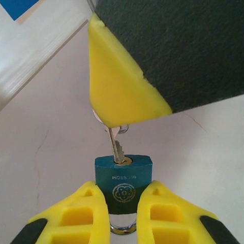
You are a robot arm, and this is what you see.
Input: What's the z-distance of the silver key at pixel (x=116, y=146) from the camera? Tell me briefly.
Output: The z-distance from the camera to the silver key at pixel (x=116, y=146) is 8.7 centimetres.
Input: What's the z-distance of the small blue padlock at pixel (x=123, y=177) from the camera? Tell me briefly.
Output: The z-distance from the camera to the small blue padlock at pixel (x=123, y=177) is 8.4 centimetres.
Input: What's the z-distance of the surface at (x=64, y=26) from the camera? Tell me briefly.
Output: The z-distance from the camera to the surface at (x=64, y=26) is 61.9 centimetres.
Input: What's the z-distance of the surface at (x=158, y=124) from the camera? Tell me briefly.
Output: The z-distance from the camera to the surface at (x=158, y=124) is 29.9 centimetres.
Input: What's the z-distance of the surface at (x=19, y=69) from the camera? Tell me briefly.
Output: The z-distance from the camera to the surface at (x=19, y=69) is 54.2 centimetres.
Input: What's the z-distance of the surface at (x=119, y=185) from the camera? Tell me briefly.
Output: The z-distance from the camera to the surface at (x=119, y=185) is 8.5 centimetres.
